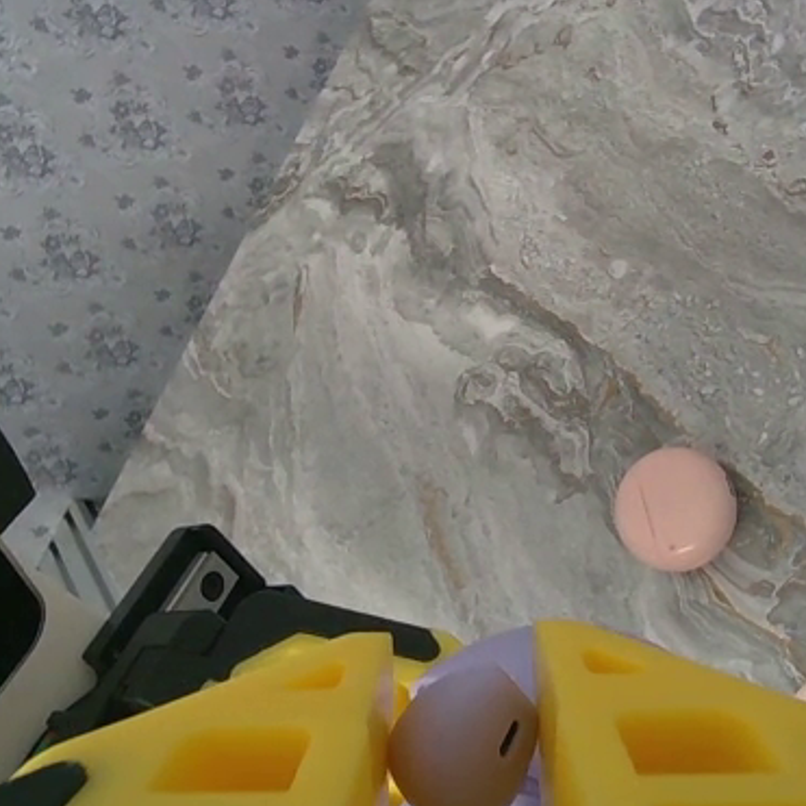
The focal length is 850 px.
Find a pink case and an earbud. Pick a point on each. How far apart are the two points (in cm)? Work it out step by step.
Pink case: pixel (674, 509), depth: about 33.2 cm
Earbud: pixel (463, 752), depth: about 8.3 cm
Difference in the image plane: about 8.9 cm
Depth difference = 33.2 - 8.3 = 24.9 cm
Distance = sqrt(difference in the image plane^2 + depth difference^2) = sqrt(8.9^2 + 24.9^2) = 26.4 cm
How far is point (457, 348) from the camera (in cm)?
47.5
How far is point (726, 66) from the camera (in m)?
0.41
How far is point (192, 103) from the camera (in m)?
0.68
